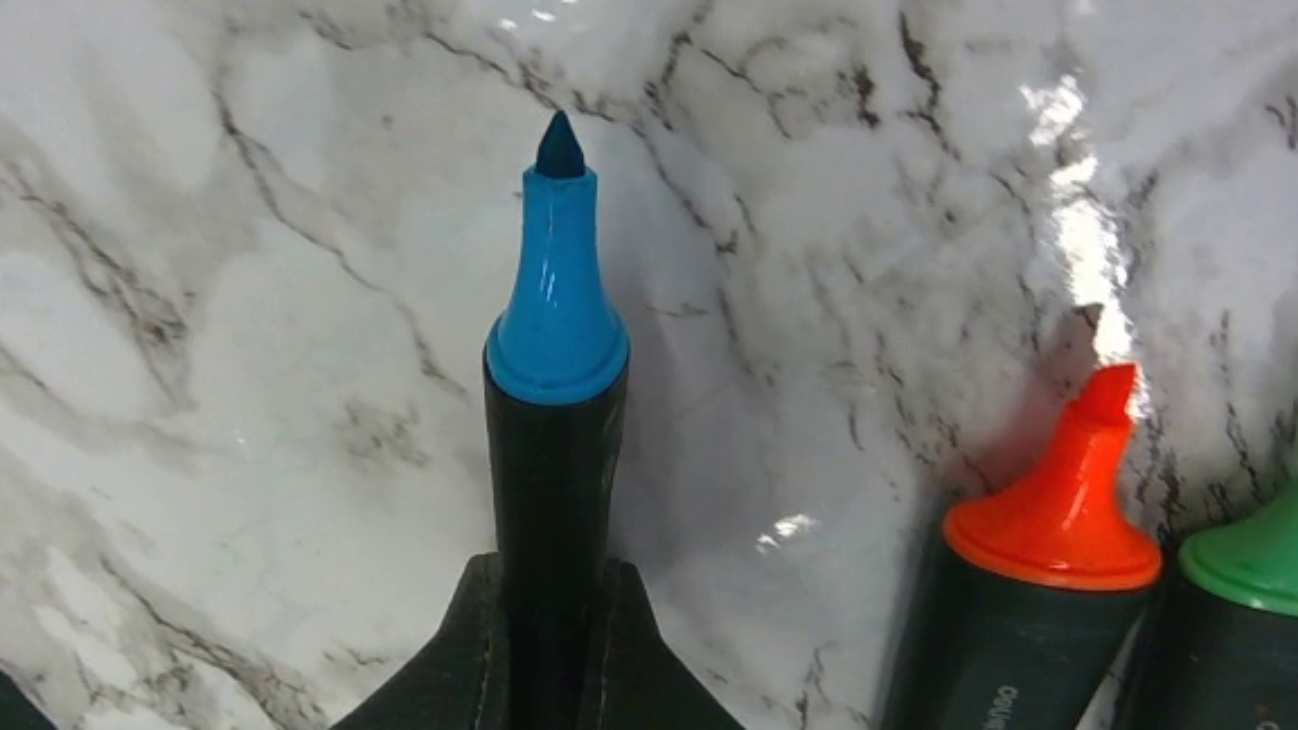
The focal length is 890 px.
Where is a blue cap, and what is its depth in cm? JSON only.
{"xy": [559, 336], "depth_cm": 8.8}
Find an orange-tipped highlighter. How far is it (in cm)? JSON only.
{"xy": [1039, 582], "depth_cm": 11.2}
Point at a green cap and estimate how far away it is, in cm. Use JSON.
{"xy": [1256, 562], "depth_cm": 10.7}
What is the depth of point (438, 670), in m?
0.097
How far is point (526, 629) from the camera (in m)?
0.115
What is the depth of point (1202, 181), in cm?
9.8
